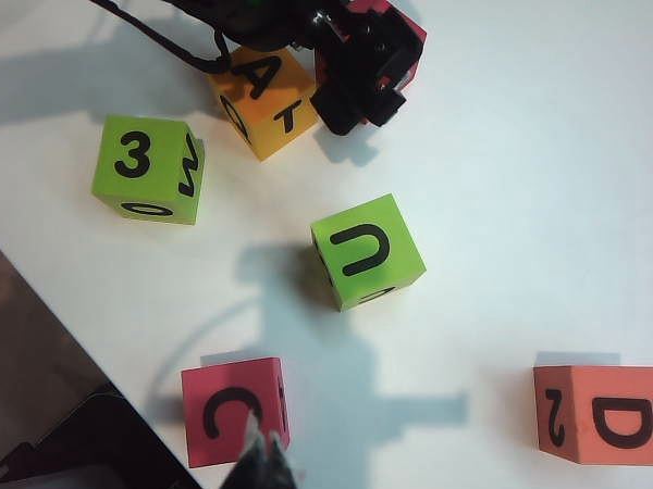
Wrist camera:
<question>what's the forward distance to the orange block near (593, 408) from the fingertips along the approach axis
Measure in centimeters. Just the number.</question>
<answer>12.3</answer>
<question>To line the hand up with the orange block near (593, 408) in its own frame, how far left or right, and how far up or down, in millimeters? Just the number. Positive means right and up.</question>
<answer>155, -122</answer>
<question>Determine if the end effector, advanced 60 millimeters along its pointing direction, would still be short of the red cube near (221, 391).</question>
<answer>yes</answer>
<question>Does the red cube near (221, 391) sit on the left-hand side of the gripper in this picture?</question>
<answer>yes</answer>
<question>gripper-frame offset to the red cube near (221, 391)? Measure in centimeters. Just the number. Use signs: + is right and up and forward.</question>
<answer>-4.2, -12.0, 12.8</answer>
